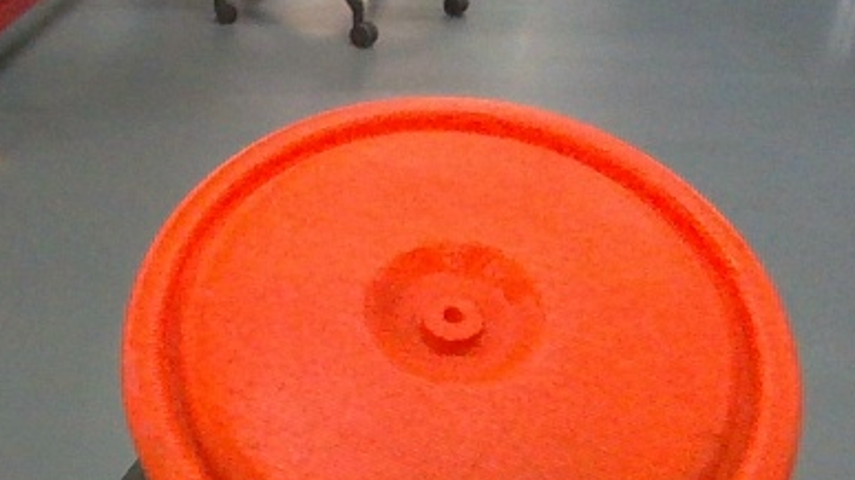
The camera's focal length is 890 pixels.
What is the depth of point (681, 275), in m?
0.067
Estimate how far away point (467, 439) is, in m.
0.062
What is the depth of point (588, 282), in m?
0.066
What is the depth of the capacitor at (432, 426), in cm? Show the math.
Actual size ≈ 4.7 cm
Edges: (129, 426), (800, 426)
Apparent size = 800 − 129 = 671 px
Depth = focal length × actual size / apparent size = 890 × 4.7 / 671 = 6.2 cm
